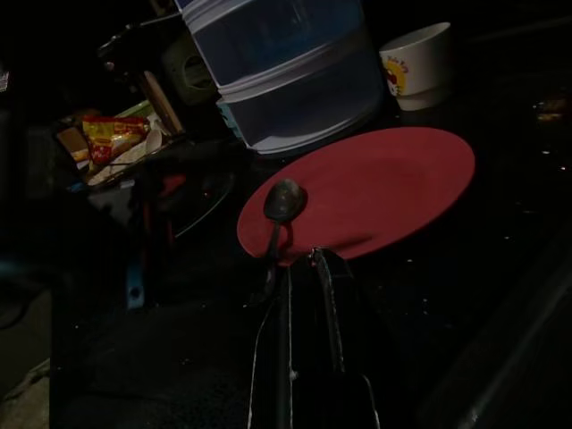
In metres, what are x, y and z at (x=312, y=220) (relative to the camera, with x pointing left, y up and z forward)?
(-0.025, -0.015, 0.332)

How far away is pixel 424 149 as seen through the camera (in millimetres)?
351

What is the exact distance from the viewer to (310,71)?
46.7 centimetres

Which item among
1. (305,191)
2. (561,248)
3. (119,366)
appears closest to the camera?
(561,248)

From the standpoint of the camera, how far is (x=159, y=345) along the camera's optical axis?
11.39 inches

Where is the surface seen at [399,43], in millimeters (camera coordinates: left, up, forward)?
(-152, 211, 475)

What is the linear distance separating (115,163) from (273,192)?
834 millimetres

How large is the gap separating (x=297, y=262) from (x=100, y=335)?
1.051 ft

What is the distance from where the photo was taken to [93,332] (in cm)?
35.0

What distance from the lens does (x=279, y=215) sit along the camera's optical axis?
35.0 centimetres

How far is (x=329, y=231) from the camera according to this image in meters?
0.305

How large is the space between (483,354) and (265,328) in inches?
4.98

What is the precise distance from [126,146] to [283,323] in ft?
3.773

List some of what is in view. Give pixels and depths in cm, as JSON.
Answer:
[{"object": "dark spoon", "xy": [283, 201], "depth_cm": 36.5}]

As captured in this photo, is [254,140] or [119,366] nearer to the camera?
[119,366]

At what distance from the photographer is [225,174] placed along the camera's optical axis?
55.1 centimetres

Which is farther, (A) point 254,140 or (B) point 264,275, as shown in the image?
(A) point 254,140

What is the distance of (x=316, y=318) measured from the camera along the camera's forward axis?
0.075 meters
